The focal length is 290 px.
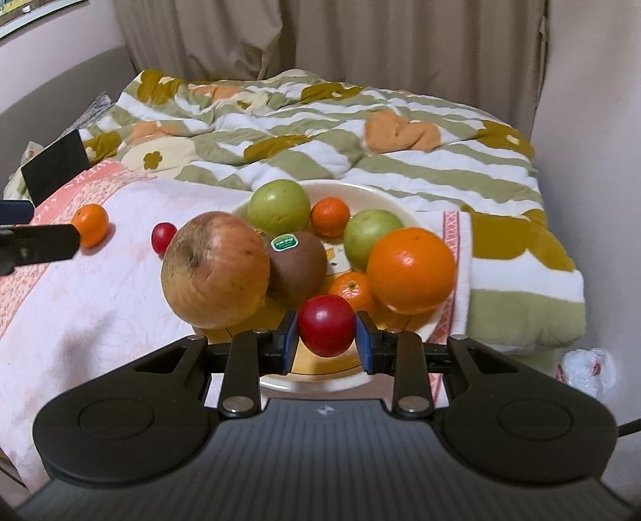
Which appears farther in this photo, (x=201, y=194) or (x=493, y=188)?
(x=493, y=188)

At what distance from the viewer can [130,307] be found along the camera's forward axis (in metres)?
0.24

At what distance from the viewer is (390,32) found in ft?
3.31

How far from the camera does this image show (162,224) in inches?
10.99

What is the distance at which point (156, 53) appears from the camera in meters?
1.25

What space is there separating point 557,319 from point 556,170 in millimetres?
712

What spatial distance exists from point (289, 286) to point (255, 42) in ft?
4.27

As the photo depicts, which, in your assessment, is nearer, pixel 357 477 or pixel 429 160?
pixel 357 477

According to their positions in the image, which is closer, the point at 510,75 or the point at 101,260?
the point at 101,260

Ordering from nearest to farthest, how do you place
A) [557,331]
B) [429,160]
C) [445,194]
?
[557,331]
[445,194]
[429,160]

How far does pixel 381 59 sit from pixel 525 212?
3.265ft

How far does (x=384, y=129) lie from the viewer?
2.489ft

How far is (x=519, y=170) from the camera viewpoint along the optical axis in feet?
2.09

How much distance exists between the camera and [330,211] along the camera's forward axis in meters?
0.26

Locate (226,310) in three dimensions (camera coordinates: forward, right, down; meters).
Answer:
(0.157, -0.054, 0.035)

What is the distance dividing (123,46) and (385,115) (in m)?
1.64

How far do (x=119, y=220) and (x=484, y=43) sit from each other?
136.6 cm

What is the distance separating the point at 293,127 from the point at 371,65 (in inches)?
24.86

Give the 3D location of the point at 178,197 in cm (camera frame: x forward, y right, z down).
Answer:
(35.1, -18.8, -6.3)

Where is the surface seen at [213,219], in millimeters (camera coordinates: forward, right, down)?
(167, -65, -16)

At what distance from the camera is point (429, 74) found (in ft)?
3.60

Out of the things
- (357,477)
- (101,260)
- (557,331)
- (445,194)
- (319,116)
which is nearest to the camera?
(357,477)

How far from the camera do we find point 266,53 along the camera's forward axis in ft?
3.68
